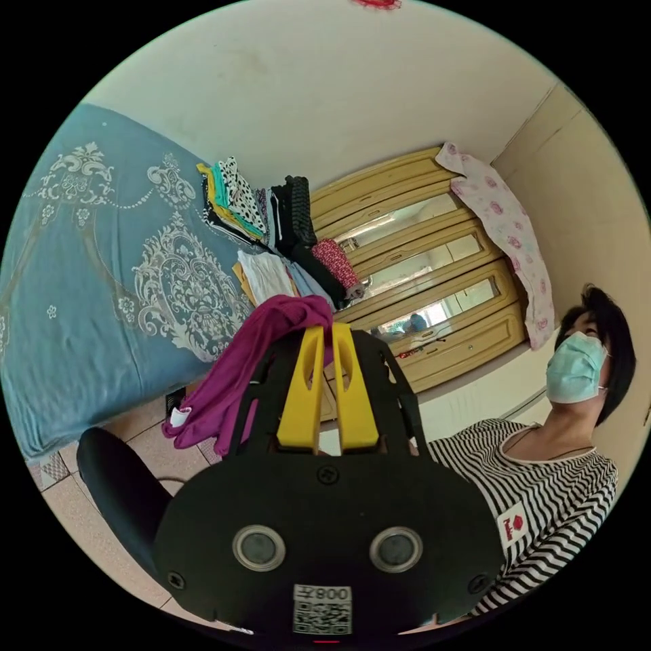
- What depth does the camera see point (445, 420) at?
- Approx. 52.4 in
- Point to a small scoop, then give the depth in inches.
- This image doesn't seem to have a small scoop in it.
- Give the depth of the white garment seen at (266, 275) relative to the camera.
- Approx. 30.7 in
